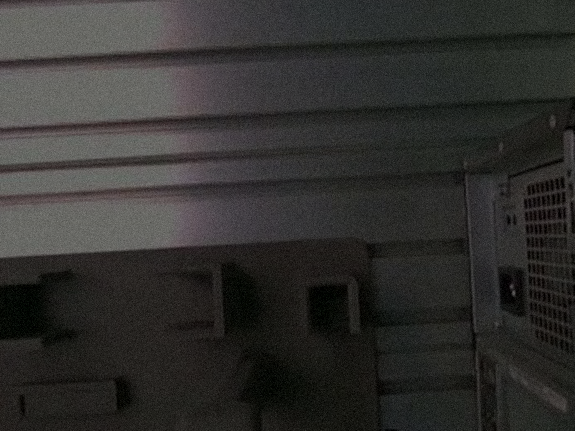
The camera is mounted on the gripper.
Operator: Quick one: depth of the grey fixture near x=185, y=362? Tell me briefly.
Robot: Depth: 14.8 inches.
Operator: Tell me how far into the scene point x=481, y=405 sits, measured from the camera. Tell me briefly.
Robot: 14.1 inches from the camera.
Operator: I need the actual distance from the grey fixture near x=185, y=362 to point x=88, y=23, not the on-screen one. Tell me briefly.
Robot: 8.1 inches or so.
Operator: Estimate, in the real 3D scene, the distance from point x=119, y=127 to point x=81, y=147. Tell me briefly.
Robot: roughly 1.0 inches
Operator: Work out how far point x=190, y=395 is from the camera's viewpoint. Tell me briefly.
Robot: That's 14.8 inches.
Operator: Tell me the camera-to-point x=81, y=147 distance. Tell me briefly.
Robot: I'd estimate 15.4 inches.
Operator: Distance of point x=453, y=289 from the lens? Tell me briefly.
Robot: Estimated at 14.8 inches.
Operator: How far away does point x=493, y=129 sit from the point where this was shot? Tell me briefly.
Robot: 14.9 inches.
